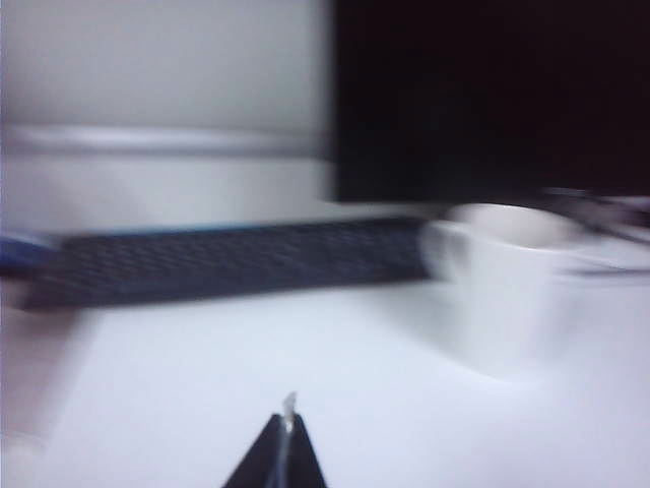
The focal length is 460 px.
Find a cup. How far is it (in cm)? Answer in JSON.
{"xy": [502, 254], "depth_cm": 33.0}
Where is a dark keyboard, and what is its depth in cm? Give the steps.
Position in the image: (160, 266)
Opposite edges: (38, 273), (419, 251)
Apparent span = √((419 - 38)² + (273 - 251)²) = 382 px
Real span ≈ 39.2 cm
Depth = focal length × real span / apparent span = 460 × 39.2 / 382 = 47.2 cm
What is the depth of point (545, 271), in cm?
32.4
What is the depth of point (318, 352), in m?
0.399
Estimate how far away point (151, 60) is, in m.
0.578
